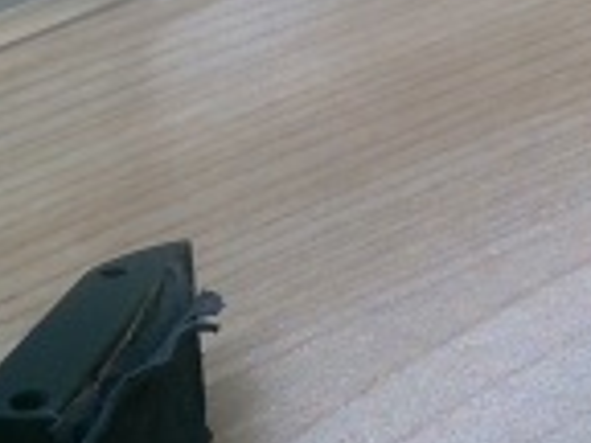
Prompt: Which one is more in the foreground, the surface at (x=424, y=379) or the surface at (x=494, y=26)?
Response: surface at (x=424, y=379)

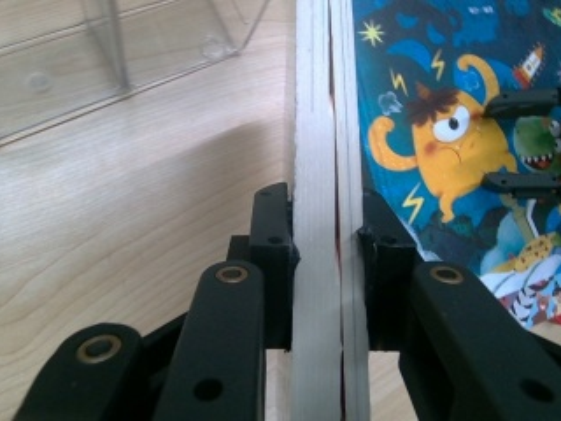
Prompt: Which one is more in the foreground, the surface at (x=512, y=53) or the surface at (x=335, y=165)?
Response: surface at (x=335, y=165)

